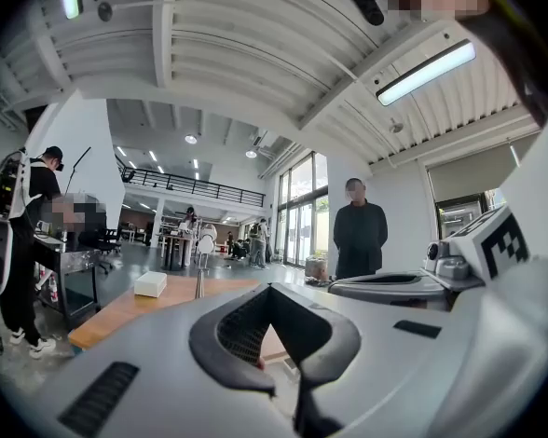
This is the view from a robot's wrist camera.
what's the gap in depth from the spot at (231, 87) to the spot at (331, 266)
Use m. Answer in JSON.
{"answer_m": 2.11}
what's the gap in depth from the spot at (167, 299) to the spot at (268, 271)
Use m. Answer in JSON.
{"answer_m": 3.56}
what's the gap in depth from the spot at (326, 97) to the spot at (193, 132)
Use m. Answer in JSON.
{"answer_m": 4.73}
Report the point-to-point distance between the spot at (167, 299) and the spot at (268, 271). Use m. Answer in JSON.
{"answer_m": 3.77}
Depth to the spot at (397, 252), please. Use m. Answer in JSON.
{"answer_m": 2.14}
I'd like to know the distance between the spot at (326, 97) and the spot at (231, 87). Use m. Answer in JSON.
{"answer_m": 1.21}
